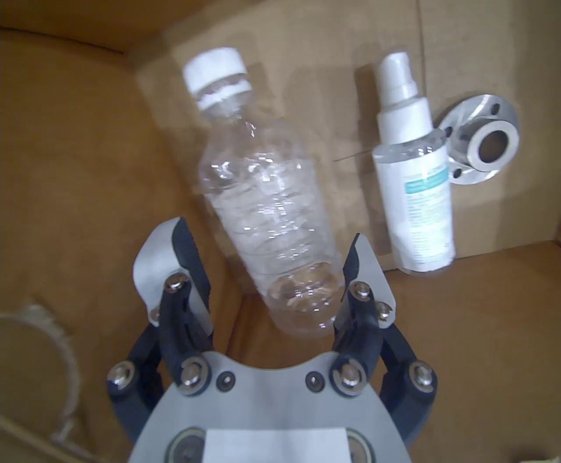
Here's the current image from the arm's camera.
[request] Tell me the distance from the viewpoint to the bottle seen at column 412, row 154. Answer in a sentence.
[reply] From the lens, the bottle seen at column 412, row 154 is about 105 millimetres away.
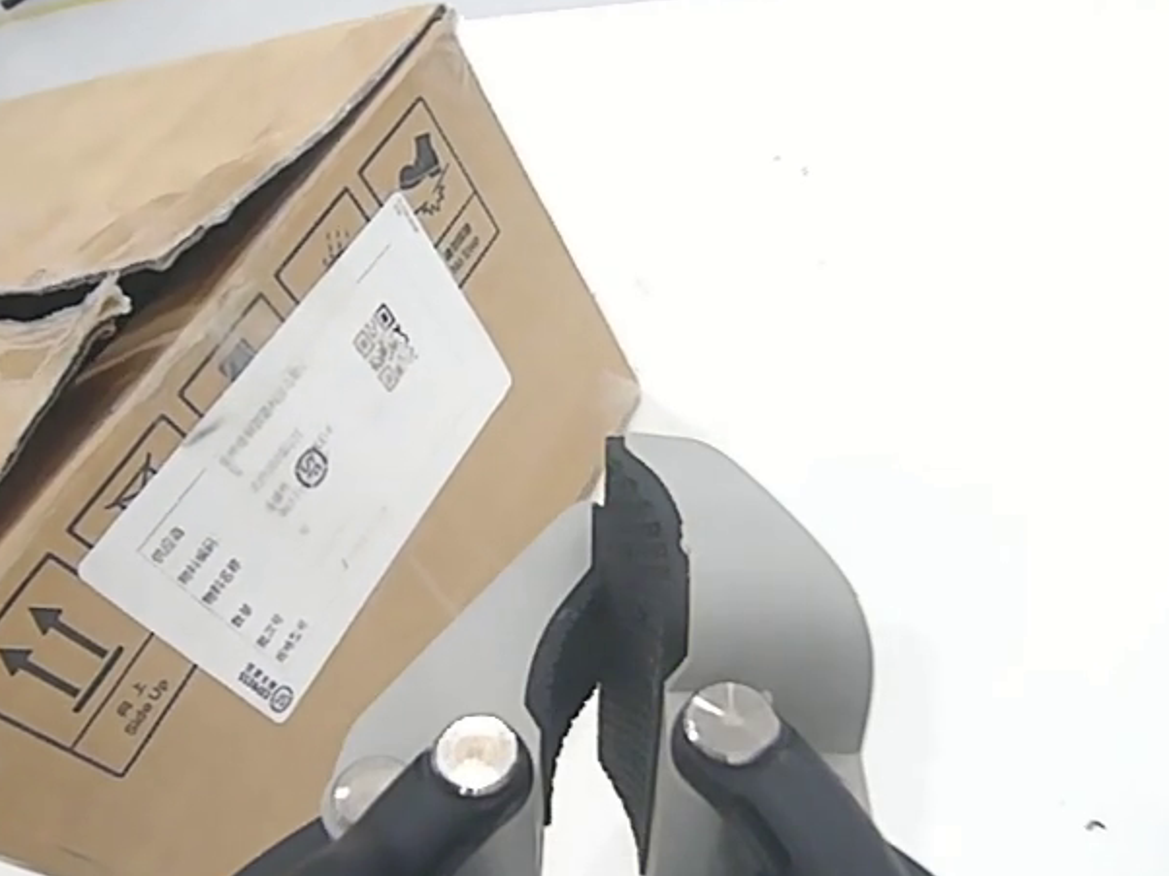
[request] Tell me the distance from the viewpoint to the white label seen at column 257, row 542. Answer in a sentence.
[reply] From the lens, the white label seen at column 257, row 542 is about 234 millimetres away.
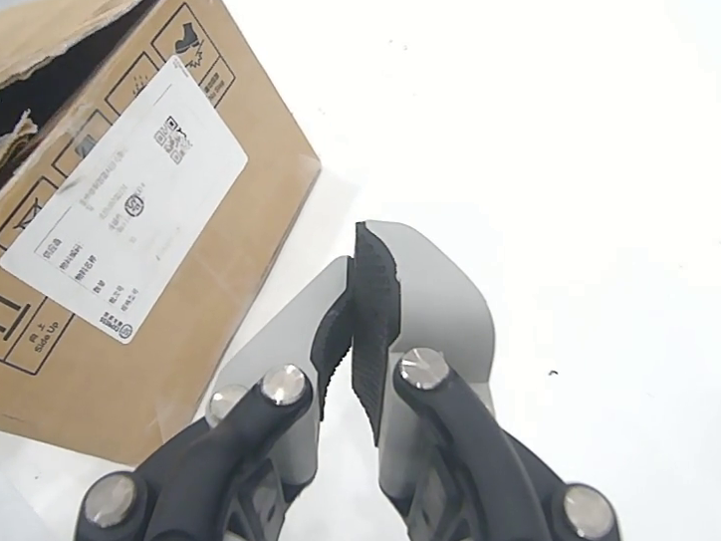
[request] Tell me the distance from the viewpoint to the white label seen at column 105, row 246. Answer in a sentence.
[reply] From the lens, the white label seen at column 105, row 246 is about 221 millimetres away.
